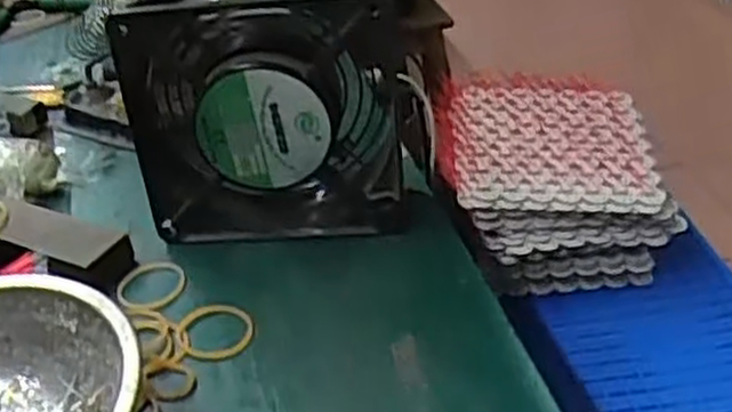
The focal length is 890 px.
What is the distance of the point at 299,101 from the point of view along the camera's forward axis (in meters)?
0.38

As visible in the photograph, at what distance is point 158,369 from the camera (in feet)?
1.16

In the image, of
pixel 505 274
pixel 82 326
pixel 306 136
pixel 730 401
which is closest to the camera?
pixel 82 326

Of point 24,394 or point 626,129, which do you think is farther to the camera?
point 626,129

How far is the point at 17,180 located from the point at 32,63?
0.20 m

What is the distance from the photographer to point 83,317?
33.0 centimetres

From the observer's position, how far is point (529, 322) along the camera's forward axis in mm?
1067

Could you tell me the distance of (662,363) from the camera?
1012 mm

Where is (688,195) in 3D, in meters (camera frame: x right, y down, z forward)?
(0.622, -0.020, 1.770)

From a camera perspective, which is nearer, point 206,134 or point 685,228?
point 206,134

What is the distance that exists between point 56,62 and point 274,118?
0.31 metres

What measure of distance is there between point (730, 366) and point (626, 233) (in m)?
0.18

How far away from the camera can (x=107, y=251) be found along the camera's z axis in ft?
1.34

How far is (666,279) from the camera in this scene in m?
1.12

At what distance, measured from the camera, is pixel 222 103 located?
38.4 centimetres

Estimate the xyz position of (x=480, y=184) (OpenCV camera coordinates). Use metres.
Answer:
(0.132, -0.025, 1.044)

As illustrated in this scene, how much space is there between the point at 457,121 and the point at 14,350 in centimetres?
84.8

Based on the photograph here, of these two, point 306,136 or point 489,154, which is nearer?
point 306,136

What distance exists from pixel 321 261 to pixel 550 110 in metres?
0.79

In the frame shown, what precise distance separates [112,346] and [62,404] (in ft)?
0.13

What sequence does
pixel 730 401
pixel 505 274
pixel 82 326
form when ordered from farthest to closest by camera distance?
pixel 505 274 > pixel 730 401 > pixel 82 326

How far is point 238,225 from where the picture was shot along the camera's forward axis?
43.1cm

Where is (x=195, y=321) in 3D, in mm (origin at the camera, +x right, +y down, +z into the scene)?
(-74, 50, 379)
